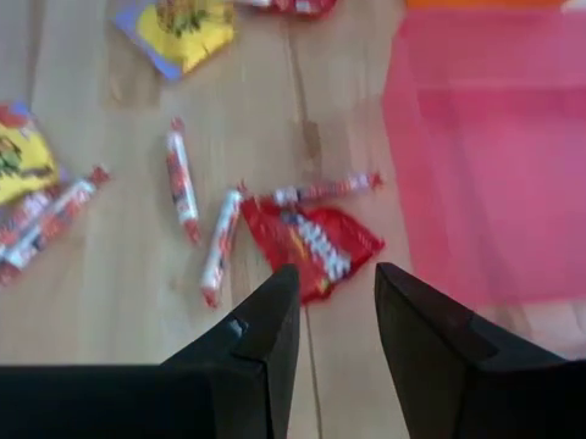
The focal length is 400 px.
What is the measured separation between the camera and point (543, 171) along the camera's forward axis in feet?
0.941

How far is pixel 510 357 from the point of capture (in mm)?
60

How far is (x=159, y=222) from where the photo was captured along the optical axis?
10.08 inches

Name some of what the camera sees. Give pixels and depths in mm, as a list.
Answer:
- pink basket (543, 159): 291 mm

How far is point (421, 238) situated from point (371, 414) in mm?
114

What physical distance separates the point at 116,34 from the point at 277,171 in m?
0.167

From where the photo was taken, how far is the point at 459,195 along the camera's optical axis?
0.905ft

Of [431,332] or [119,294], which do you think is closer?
[431,332]

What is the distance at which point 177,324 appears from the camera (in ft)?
0.773

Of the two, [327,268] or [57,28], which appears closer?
[327,268]

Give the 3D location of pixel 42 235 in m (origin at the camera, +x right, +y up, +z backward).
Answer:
(-0.148, -0.010, -0.240)

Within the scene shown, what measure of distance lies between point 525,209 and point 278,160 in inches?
7.03

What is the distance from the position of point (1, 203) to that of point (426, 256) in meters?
0.264

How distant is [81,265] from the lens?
0.244 metres

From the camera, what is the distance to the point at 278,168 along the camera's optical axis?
10.80 inches

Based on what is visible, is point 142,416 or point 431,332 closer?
point 142,416

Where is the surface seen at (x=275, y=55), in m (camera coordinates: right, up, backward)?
(-0.013, 0.127, -0.307)

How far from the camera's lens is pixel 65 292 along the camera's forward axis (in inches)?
9.37
